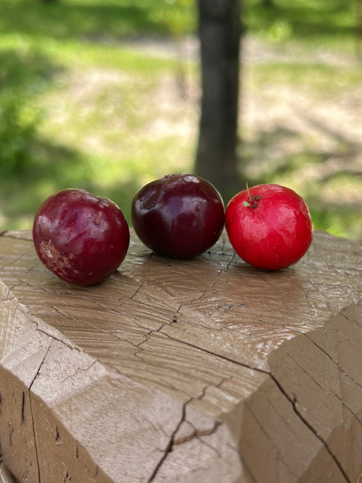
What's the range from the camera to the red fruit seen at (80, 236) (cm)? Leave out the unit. 21.5
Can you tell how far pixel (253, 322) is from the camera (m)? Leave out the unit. 0.206
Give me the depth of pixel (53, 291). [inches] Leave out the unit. 8.8
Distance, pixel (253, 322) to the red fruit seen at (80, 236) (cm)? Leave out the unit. 5.6
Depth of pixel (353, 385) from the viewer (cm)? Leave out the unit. 20.3
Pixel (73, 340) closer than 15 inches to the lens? Yep.
